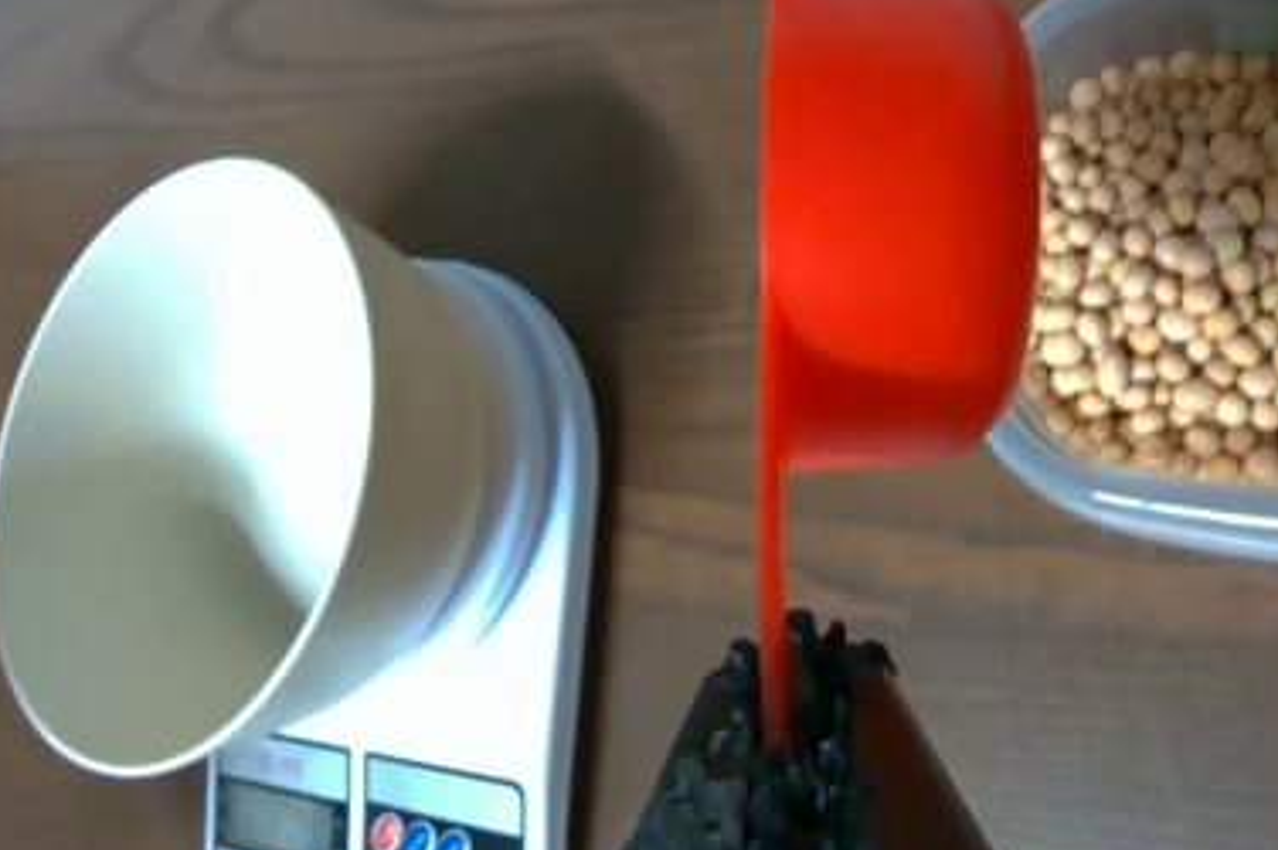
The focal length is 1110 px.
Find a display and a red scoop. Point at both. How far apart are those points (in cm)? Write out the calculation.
Display: at (280, 824), depth ≈ 36.4 cm
Red scoop: at (899, 127), depth ≈ 10.2 cm
Offset across the image ≈ 24.7 cm
Depth offset = 36.4 - 10.2 = 26.2 cm
Total distance = √(offset across the image² + depth offset²) = √(24.7² + 26.2²) = 36.0 cm
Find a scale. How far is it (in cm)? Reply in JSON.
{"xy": [385, 841], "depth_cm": 34.0}
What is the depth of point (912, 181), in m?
0.101
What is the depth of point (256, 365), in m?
0.372
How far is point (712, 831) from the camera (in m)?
0.070
